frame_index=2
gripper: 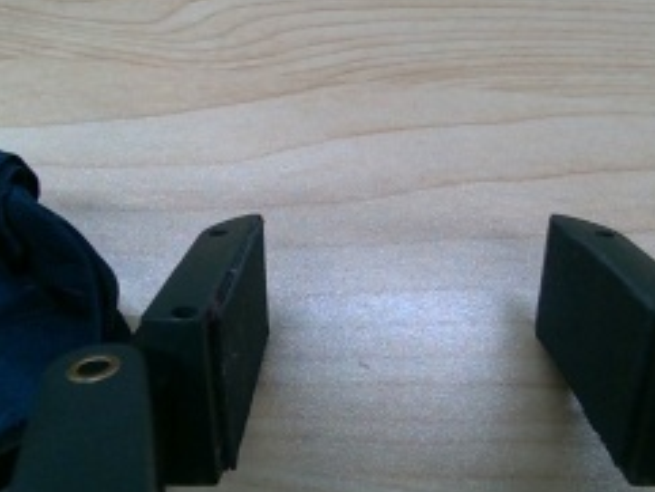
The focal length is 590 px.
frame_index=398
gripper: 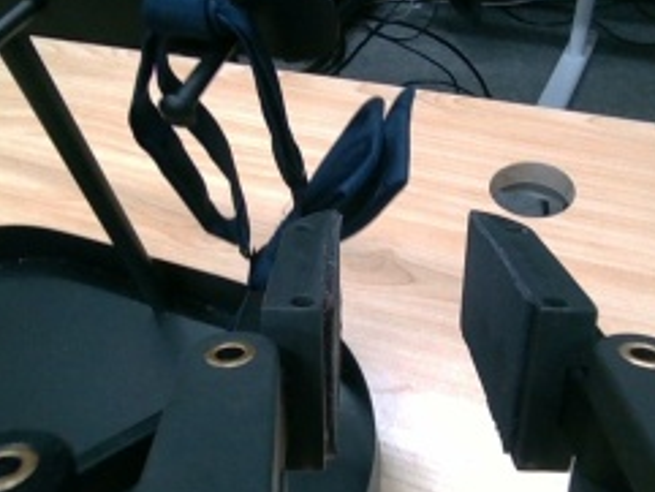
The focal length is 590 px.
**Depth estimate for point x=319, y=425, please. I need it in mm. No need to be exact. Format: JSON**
{"value_mm": 81}

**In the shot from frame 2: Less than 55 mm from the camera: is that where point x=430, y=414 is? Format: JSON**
{"value": false}

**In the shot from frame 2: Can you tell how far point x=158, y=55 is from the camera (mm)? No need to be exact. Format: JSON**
{"value_mm": 145}

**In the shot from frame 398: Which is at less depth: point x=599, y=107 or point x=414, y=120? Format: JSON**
{"value": "point x=414, y=120"}

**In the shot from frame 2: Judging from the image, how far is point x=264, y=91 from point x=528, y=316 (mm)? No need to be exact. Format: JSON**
{"value_mm": 78}

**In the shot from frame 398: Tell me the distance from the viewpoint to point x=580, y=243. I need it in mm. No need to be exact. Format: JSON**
{"value_mm": 316}

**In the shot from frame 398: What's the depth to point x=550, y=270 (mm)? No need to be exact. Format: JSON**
{"value_mm": 85}

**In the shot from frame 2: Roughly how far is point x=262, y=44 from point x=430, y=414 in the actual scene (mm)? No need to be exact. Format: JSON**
{"value_mm": 97}

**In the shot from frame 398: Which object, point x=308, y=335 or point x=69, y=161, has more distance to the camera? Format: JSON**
{"value": "point x=69, y=161"}

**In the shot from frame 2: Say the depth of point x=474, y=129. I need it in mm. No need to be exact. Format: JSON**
{"value_mm": 132}

